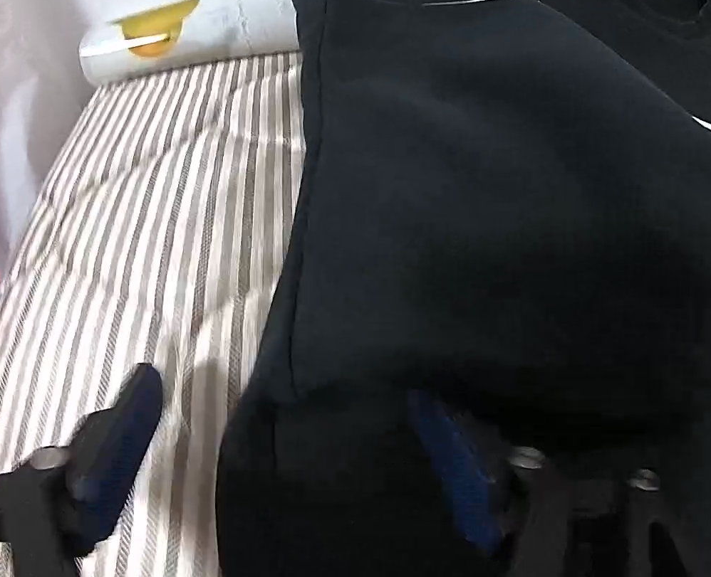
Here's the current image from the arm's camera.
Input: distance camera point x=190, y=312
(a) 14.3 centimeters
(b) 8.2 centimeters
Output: (a)
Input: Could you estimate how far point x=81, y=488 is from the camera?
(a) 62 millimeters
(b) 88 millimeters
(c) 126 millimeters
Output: (a)
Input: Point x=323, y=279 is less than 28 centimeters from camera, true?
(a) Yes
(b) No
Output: (a)
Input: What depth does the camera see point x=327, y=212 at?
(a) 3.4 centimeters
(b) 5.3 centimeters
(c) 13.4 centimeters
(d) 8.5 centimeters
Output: (c)
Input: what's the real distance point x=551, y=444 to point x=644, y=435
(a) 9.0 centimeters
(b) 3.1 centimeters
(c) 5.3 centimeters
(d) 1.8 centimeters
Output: (b)
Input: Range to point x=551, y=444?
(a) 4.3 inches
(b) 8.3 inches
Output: (a)
